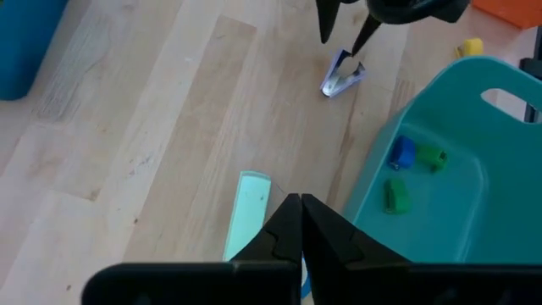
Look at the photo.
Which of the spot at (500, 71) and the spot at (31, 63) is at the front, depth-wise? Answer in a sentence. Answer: In the comparison between the spot at (500, 71) and the spot at (31, 63), the closer to the camera is the spot at (500, 71).
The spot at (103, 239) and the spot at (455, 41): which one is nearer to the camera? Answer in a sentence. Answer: Of the spot at (103, 239) and the spot at (455, 41), nearest the camera position is the spot at (103, 239).
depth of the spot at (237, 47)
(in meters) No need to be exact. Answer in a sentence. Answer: In camera coordinates, the spot at (237, 47) has a depth of 0.33 m.
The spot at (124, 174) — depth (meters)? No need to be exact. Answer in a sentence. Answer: The distance from the camera to the spot at (124, 174) is 0.29 m.
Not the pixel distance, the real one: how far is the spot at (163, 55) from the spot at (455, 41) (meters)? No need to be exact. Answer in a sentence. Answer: The Euclidean distance from the spot at (163, 55) to the spot at (455, 41) measures 0.38 m.
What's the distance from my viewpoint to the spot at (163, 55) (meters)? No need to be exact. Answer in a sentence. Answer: The camera is separated from the spot at (163, 55) by 0.31 m.
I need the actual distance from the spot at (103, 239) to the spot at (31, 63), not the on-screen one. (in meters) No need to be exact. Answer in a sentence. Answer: The distance from the spot at (103, 239) to the spot at (31, 63) is 0.20 m.
